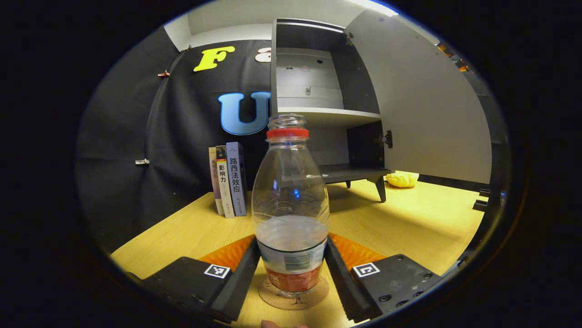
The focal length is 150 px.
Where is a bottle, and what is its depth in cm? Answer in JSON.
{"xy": [289, 202], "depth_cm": 9.3}
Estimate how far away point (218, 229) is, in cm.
33.4
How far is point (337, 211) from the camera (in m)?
0.42
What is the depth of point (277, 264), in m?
0.09
